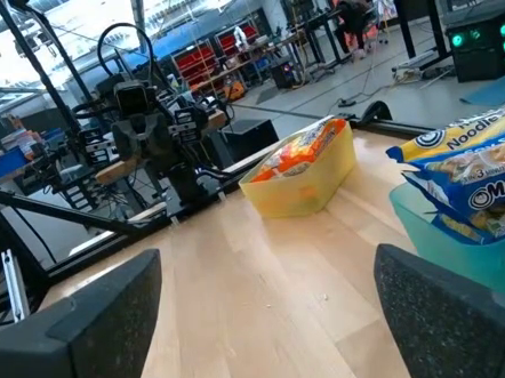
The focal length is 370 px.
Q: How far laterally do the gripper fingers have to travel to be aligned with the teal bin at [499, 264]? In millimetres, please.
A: right by 177 millimetres
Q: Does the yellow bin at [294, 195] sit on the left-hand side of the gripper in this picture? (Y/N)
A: N
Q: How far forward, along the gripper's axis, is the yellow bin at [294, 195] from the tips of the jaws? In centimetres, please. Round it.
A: 42 centimetres
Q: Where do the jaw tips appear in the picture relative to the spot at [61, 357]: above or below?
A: above
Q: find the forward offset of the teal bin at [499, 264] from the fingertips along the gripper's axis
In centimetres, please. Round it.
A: 13 centimetres
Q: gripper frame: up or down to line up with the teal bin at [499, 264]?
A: down
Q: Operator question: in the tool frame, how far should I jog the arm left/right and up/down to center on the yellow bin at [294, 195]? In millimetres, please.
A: right by 76 millimetres and down by 121 millimetres
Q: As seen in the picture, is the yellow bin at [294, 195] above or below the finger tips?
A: above
